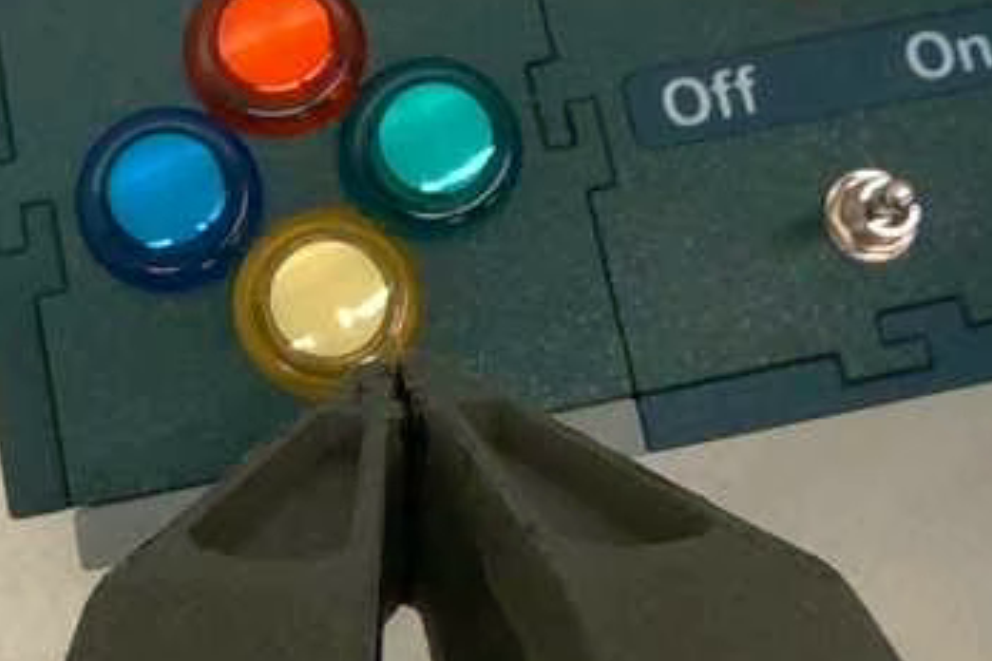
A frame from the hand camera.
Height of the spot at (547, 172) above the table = 85 millimetres
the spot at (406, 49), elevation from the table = 85 millimetres
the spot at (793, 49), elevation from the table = 85 millimetres
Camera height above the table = 301 millimetres
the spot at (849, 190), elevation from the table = 87 millimetres
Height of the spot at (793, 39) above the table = 85 millimetres
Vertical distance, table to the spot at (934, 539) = 0 millimetres
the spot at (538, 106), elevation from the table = 85 millimetres
